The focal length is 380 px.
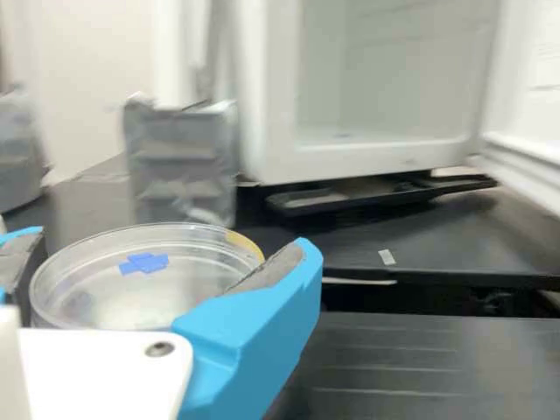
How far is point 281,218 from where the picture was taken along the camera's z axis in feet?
1.300

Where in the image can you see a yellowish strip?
(244, 241)

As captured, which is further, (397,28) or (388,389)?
(397,28)

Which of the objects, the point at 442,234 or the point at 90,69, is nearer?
the point at 442,234

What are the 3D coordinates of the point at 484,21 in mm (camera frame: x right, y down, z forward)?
(238, -224, 458)

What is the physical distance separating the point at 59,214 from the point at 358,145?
0.322 meters

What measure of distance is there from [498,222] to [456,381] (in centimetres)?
27.7

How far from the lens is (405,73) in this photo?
56.5 centimetres

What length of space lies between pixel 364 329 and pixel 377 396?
0.046m

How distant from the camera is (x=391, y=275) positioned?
0.284 meters

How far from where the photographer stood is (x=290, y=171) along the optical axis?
1.217 feet

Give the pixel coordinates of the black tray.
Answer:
(377, 195)

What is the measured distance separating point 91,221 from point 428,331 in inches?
12.88

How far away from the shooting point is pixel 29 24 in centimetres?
89.7

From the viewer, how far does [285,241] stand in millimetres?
339

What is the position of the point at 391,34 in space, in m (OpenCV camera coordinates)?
(0.163, -0.265, 0.579)

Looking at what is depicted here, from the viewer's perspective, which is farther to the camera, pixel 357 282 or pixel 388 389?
pixel 357 282

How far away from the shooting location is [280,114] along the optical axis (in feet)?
1.143

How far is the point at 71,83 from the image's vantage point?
3.056 ft
